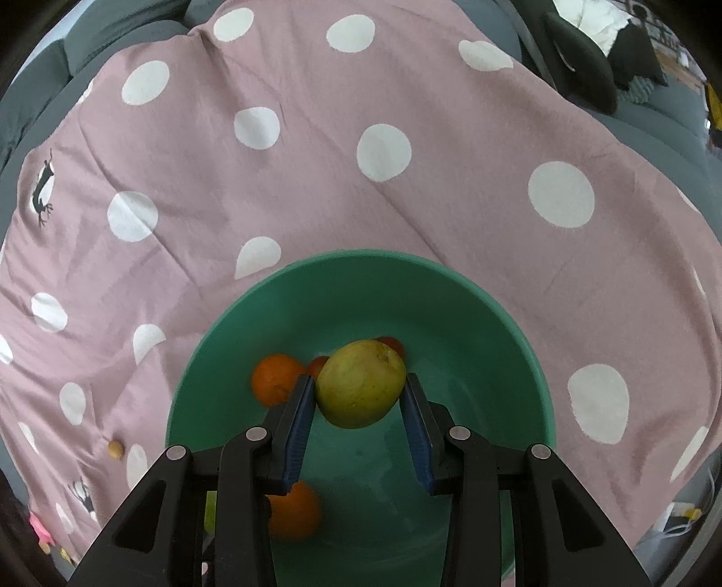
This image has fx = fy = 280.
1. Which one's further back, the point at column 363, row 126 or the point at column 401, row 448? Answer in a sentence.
Given the point at column 363, row 126 and the point at column 401, row 448, the farther one from the lens is the point at column 363, row 126.
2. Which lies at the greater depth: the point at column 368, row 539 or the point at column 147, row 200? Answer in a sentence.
In this photo, of the point at column 368, row 539 and the point at column 147, row 200, the more distant one is the point at column 147, row 200.
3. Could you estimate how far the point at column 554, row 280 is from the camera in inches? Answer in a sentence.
In camera coordinates, the point at column 554, row 280 has a depth of 7.7 inches.
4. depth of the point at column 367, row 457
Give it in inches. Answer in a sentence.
The point at column 367, row 457 is at a depth of 6.5 inches.
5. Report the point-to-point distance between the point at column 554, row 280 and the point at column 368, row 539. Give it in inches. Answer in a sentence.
As the crow flies, the point at column 554, row 280 to the point at column 368, row 539 is 9.6 inches.
